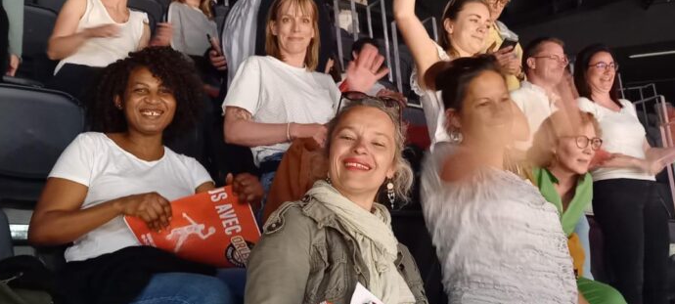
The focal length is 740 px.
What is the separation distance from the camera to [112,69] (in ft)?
7.17

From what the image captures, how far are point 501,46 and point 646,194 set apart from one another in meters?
0.92

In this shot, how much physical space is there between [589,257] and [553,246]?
76 cm

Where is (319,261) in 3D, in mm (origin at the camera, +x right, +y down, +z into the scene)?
(-34, 207, 1408)

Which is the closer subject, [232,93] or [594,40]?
[232,93]

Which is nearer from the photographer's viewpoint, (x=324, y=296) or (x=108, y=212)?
(x=324, y=296)

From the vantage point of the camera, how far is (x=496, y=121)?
186 centimetres

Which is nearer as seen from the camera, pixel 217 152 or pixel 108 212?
pixel 108 212

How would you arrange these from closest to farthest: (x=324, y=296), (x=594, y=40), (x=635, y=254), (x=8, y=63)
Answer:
(x=324, y=296) < (x=635, y=254) < (x=8, y=63) < (x=594, y=40)

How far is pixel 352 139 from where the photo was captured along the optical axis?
1.61 meters

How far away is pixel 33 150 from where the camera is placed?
7.66ft

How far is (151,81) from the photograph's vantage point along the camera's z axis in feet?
6.95

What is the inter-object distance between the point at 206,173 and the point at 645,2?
39.1 feet

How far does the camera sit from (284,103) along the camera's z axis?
223 cm

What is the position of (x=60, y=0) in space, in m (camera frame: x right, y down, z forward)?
(-1.70, -0.93, 4.60)

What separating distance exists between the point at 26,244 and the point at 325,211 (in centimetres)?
108

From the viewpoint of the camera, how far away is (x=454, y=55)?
2518mm

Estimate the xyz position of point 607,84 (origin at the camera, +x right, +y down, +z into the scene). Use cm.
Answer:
(106, -27, 285)

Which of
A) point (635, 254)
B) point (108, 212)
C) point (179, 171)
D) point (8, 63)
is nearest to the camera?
point (108, 212)

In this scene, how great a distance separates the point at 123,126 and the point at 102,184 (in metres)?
0.34

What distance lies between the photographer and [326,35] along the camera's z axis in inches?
105

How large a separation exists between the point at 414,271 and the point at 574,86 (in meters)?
1.59

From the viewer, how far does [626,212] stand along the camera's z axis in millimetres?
2552
